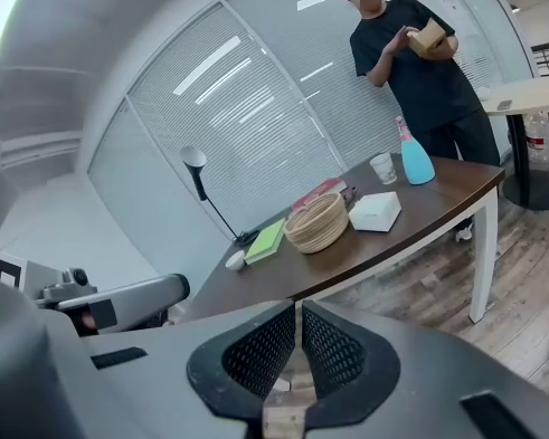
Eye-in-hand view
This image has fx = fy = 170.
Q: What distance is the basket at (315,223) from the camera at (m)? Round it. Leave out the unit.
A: 0.40
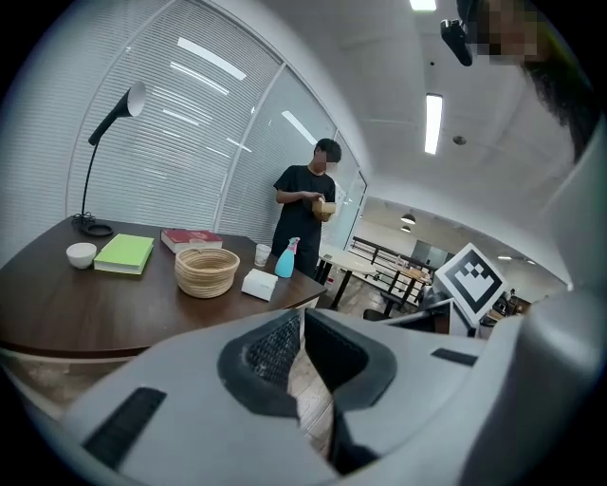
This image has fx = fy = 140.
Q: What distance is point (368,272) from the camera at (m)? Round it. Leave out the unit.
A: 1.35
